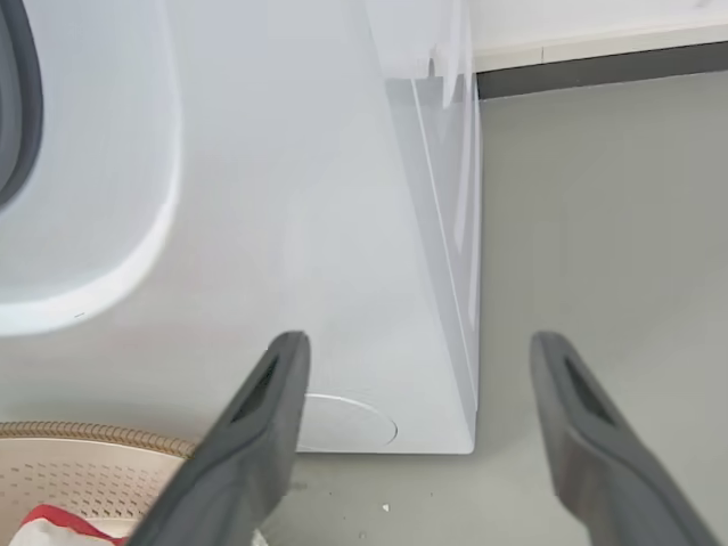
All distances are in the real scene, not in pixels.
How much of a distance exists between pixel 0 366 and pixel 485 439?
40.4cm

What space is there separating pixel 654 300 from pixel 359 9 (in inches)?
18.68

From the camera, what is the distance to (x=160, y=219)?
0.300m

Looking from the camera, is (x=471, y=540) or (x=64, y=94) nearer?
(x=64, y=94)

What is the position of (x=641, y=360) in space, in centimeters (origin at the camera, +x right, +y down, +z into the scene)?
(26.5, 8.3, 51.3)

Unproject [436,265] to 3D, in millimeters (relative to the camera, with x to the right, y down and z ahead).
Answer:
(41, -5, 319)

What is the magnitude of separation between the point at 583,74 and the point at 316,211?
0.693 meters

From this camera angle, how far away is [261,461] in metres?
0.085

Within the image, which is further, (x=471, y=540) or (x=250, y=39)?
(x=471, y=540)

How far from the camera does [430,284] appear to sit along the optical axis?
30.7 cm

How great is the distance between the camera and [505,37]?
2.631 ft

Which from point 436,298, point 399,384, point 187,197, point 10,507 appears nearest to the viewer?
point 187,197

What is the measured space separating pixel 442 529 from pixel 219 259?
30.6 centimetres

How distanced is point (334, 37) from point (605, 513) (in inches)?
7.19

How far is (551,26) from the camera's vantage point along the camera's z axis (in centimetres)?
77.8

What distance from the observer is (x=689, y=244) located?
588mm

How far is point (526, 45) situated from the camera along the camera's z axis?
2.638 ft

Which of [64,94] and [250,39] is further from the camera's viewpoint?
[64,94]

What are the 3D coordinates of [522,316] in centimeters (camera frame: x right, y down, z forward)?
(16.8, 4.5, 58.6)

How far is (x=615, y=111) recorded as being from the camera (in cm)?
77.4

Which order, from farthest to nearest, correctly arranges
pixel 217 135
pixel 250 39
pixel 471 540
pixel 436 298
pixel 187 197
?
1. pixel 471 540
2. pixel 436 298
3. pixel 187 197
4. pixel 217 135
5. pixel 250 39

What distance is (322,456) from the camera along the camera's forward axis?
0.536m

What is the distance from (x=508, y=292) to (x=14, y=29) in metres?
0.490
